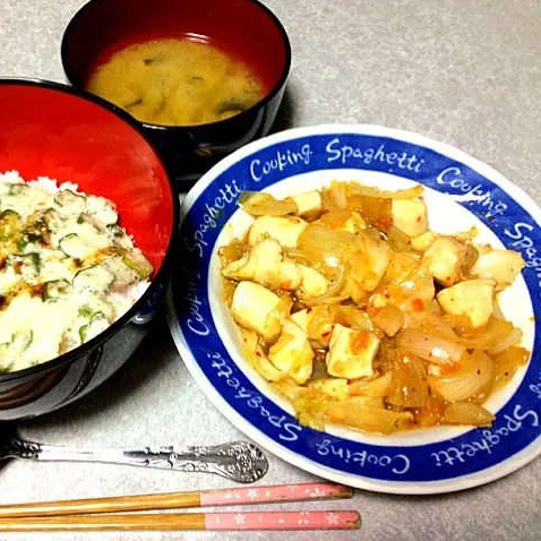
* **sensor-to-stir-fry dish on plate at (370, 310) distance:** 50 centimeters.
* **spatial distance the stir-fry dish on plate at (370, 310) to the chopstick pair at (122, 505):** 15 centimeters.
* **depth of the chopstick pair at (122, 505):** 46 centimeters.
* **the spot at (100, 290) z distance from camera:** 46 centimeters.
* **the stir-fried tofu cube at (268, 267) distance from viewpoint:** 49 centimeters.
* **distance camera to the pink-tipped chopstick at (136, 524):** 45 centimeters.
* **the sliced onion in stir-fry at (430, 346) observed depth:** 48 centimeters.
